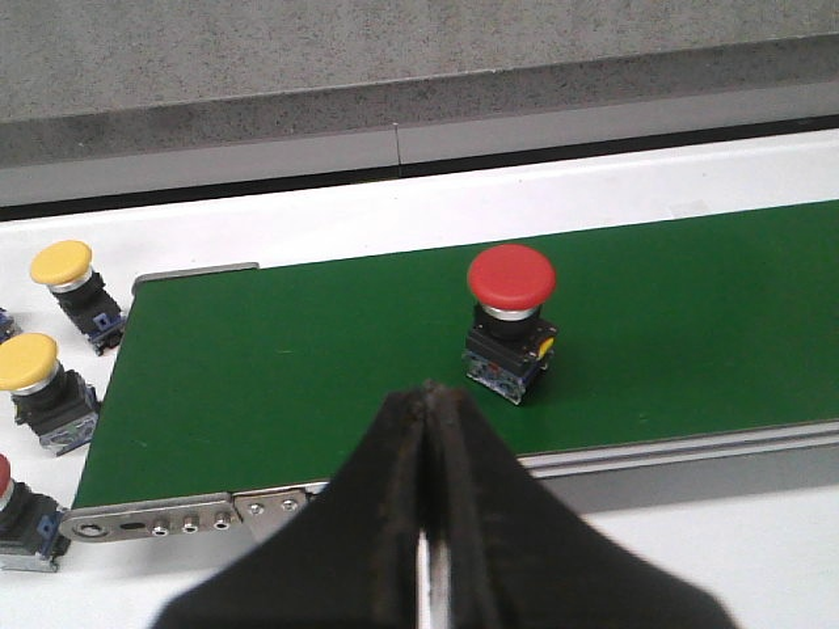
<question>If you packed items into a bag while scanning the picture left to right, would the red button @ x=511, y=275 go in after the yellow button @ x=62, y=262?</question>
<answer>yes</answer>
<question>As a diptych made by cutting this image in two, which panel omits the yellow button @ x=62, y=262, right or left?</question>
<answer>right</answer>
